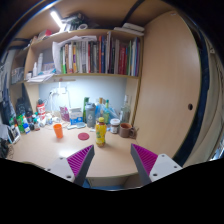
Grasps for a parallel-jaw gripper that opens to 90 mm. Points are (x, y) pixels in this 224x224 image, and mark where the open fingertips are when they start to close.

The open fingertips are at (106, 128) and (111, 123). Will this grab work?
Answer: No

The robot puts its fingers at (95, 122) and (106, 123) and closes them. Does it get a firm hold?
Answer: Yes

